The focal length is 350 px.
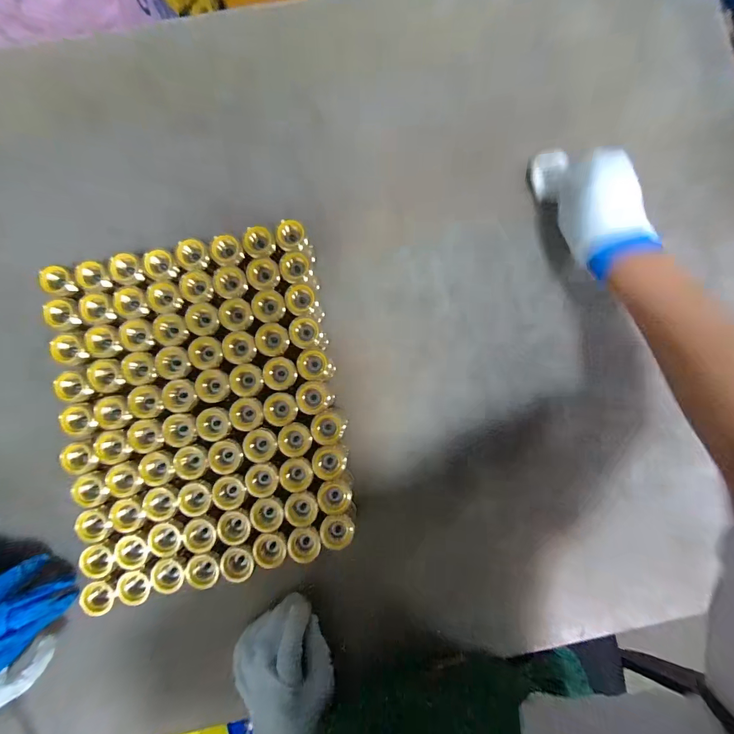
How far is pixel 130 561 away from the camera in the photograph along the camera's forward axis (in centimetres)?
32.9

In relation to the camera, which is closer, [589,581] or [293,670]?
[293,670]

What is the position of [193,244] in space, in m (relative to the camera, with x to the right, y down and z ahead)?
(-0.168, -0.118, 0.341)

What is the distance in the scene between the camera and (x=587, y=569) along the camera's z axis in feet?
1.282

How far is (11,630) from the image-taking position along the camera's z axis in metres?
0.314

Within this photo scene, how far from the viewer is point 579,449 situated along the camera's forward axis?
39.7cm

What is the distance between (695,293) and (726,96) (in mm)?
303

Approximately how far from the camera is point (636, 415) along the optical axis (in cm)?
38.4

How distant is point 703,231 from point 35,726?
34.48 inches

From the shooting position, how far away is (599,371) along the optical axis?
38.8cm

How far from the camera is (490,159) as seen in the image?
0.400 m

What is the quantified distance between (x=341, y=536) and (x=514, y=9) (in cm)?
60.2

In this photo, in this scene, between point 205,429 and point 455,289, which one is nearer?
point 205,429

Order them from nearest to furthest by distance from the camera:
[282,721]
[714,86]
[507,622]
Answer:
[282,721], [507,622], [714,86]

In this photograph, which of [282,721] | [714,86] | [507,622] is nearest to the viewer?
[282,721]

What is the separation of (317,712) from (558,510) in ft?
1.022

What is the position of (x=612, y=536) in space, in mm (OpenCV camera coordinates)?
(274, 189, 395)

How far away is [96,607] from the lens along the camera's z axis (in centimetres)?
32.4

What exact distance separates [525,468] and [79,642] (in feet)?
1.752

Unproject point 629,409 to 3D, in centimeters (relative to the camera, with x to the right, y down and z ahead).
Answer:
(28.5, 4.6, 38.4)

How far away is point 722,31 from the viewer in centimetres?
41.9

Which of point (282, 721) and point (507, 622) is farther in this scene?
point (507, 622)

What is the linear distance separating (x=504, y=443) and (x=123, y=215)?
18.94 inches
